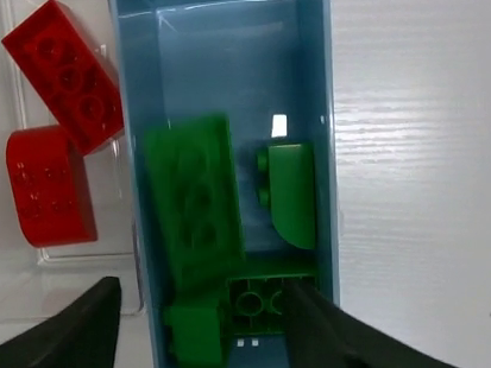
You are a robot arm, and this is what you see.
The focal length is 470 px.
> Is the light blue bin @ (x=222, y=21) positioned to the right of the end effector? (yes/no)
Yes
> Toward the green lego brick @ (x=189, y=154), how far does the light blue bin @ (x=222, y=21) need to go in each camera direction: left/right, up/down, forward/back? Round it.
Left 1 cm, down 7 cm and back 4 cm
